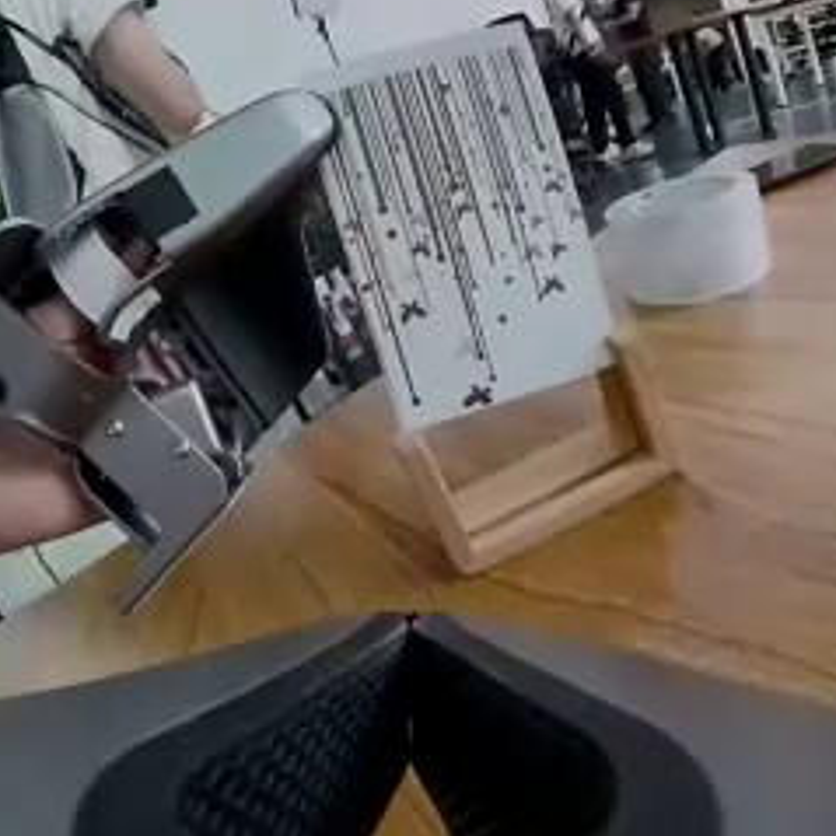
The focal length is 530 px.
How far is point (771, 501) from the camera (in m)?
0.167
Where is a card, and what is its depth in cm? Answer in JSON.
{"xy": [463, 218], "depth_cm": 18.8}
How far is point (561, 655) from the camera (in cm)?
8.3
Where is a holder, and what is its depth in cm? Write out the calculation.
Pixel: (529, 466)
Edges: (424, 510), (658, 400)
Size in pixels = sqrt((658 - 424)**2 + (510 - 400)**2) = 259 px
True size ~ 10.0 cm
Depth = focal length * true size / size in pixels = 530 * 10.0 / 259 = 20.5 cm
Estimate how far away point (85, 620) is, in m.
0.265
